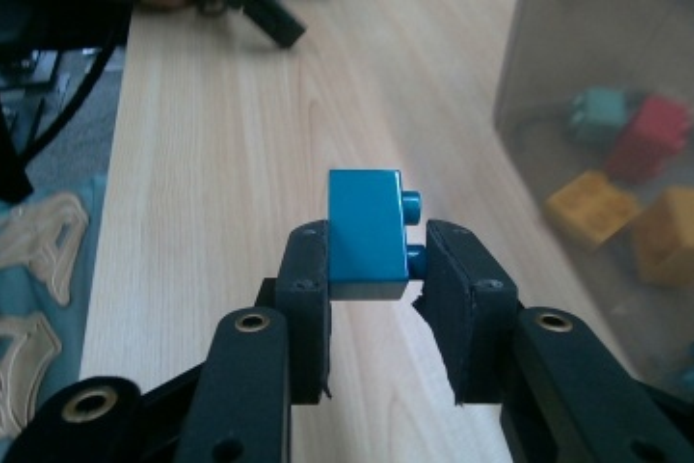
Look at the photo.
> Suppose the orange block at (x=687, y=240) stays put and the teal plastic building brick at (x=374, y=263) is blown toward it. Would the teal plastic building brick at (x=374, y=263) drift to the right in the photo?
Yes.
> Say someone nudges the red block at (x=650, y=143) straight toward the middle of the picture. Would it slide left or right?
Left.
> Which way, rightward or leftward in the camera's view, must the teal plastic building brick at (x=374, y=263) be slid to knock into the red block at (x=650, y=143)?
Rightward.
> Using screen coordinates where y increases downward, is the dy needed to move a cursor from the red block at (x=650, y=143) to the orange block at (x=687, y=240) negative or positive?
Positive.
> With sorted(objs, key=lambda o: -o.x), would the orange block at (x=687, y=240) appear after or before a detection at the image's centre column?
Before.
